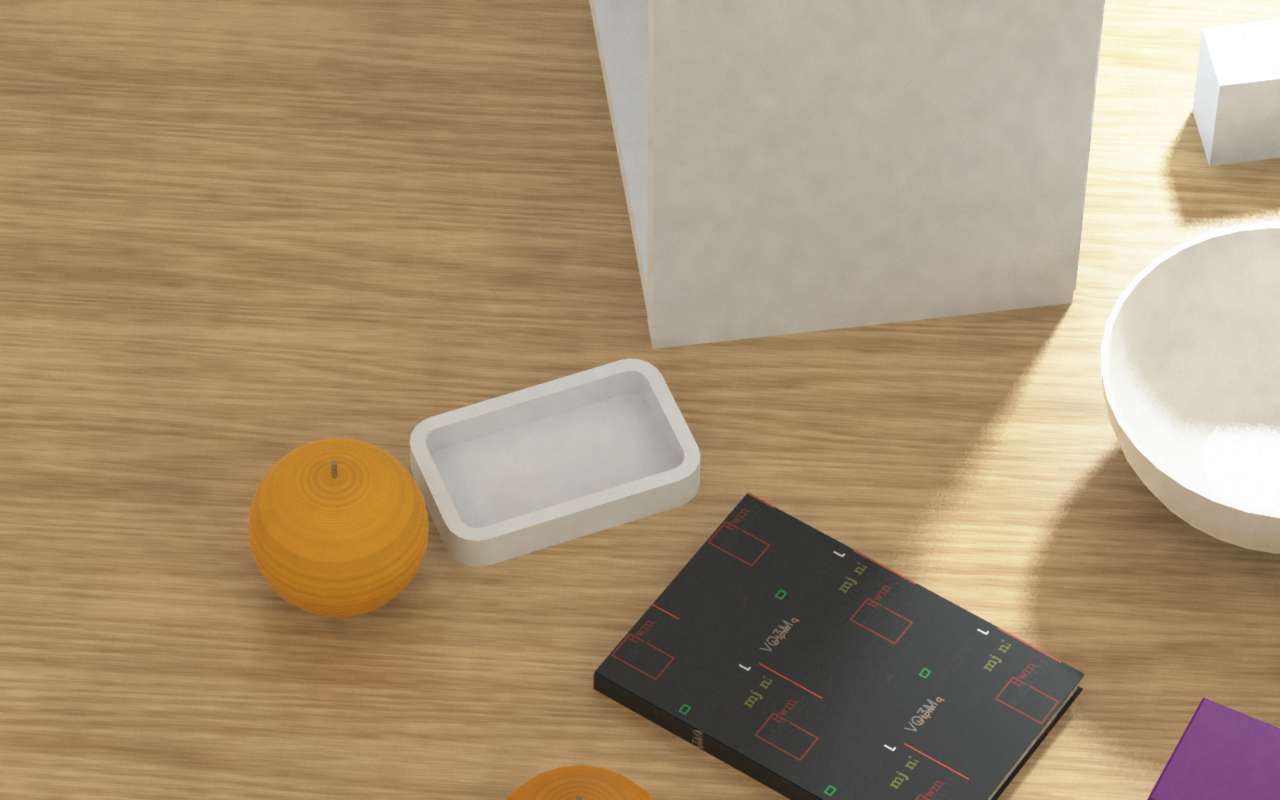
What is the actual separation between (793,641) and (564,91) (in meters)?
0.36

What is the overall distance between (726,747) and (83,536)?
1.047 feet

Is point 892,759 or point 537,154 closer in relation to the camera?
point 892,759

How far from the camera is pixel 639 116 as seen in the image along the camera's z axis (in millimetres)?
2526

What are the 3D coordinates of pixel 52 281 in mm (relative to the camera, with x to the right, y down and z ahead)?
(-280, -56, 2483)

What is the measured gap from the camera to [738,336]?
2.46 meters

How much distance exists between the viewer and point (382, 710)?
2326mm

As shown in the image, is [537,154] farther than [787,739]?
Yes

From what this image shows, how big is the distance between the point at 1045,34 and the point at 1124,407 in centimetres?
18.3

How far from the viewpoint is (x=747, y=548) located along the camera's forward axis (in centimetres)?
236.8

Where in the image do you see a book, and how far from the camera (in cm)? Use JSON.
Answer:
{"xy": [833, 671], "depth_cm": 232.4}

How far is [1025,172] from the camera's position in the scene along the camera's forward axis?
2.40 metres

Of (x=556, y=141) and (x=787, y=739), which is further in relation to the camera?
(x=556, y=141)

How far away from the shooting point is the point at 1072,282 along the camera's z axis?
8.081 feet

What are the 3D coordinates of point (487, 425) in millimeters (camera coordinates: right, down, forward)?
(-71, 12, 2415)

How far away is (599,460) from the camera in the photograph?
241.1 centimetres

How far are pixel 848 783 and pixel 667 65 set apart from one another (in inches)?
12.86

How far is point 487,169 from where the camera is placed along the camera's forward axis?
2.53 meters
